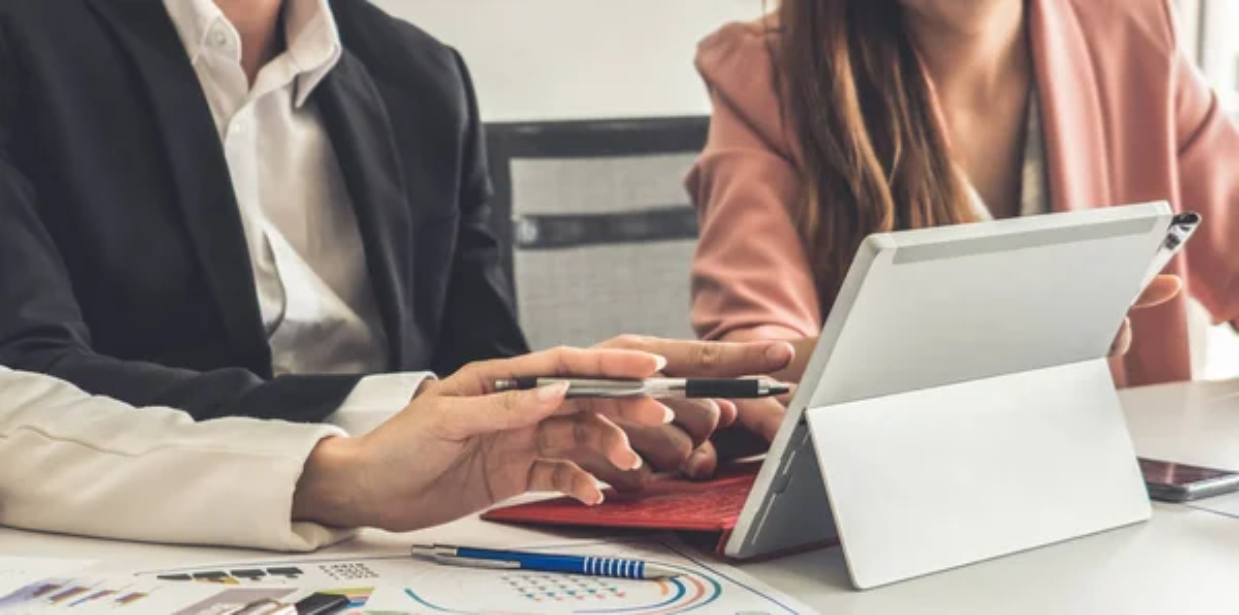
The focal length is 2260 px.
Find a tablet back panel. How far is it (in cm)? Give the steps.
Position in the image: (950, 331)
Edges: (727, 545), (1165, 207)
Size in the image = sqrt((1165 - 727)^2 + (545 - 207)^2) = 553 px
Actual size: about 28.4 cm
Distance from the camera = focal length * actual size / size in the image = 2260 * 28.4 / 553 = 116.1 cm
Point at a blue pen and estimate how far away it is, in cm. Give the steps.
Position in the image: (544, 562)
Edges: (414, 552), (678, 572)
Size in the image = sqrt((678 - 414)^2 + (572 - 552)^2) = 265 px
Actual size: about 13.8 cm
Distance from the camera = focal length * actual size / size in the image = 2260 * 13.8 / 265 = 117.7 cm
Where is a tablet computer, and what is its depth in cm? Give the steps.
Position in the image: (961, 397)
Edges: (742, 558), (1167, 207)
Size in the image = sqrt((1167 - 742)^2 + (558 - 207)^2) = 551 px
Actual size: about 28.7 cm
Distance from the camera = focal length * actual size / size in the image = 2260 * 28.7 / 551 = 117.7 cm
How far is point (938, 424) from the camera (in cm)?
119.0
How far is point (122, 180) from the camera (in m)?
1.619
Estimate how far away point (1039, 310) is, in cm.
120.1
